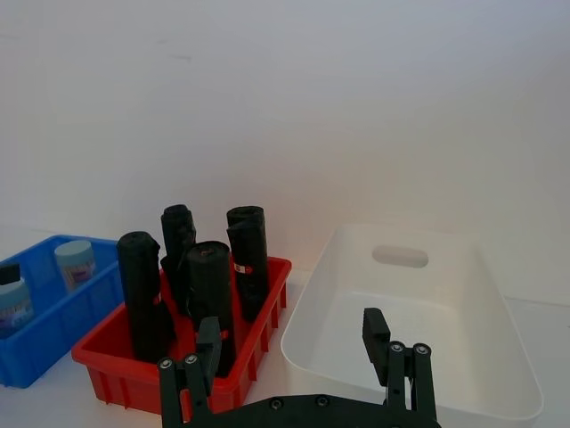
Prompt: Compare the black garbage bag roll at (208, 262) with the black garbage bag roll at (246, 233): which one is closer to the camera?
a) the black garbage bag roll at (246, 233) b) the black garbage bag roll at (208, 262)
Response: b

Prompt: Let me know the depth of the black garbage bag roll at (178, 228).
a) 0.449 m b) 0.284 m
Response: a

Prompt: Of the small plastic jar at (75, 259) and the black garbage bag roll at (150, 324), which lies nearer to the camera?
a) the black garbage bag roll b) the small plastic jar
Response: a

